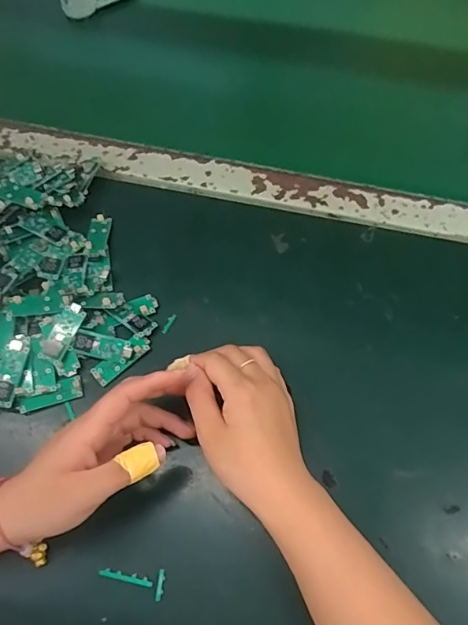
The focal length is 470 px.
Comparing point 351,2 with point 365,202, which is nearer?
point 365,202

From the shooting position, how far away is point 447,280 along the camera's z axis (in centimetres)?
39.0

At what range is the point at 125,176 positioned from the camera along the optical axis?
492mm

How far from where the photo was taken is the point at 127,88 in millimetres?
656

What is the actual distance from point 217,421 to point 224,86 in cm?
48.7

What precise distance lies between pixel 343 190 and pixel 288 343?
0.547 ft

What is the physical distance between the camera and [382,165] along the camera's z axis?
52.9 cm

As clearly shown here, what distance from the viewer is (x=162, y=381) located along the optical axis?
31.7 centimetres

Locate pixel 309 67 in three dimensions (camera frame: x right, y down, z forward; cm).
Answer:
(10.1, -30.7, 61.0)

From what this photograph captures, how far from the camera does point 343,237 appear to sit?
42.8 centimetres

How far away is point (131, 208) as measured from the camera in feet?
1.562

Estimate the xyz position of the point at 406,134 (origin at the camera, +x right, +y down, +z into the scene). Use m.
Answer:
(0.195, -0.194, 0.516)

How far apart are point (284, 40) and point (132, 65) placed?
20.0 centimetres

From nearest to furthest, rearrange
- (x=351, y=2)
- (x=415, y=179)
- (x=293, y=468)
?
(x=293, y=468), (x=415, y=179), (x=351, y=2)

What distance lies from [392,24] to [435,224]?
0.417 m

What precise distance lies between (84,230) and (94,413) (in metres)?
0.209

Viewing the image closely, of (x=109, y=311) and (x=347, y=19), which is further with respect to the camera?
(x=347, y=19)

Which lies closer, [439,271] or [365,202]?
[439,271]

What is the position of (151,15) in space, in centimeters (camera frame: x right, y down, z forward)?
(-9.8, -37.0, 63.1)

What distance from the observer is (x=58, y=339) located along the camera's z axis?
398 millimetres

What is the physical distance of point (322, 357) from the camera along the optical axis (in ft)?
1.322

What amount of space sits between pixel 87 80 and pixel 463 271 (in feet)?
1.895

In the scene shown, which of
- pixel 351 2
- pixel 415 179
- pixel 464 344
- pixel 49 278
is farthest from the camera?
pixel 351 2
